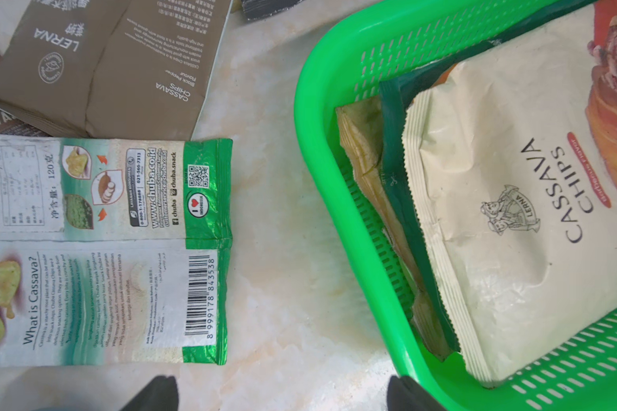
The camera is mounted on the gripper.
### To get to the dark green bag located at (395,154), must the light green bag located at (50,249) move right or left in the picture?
Right.

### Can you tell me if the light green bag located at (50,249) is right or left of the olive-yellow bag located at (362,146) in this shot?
Left.

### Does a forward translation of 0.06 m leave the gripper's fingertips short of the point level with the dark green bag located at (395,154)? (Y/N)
Y.

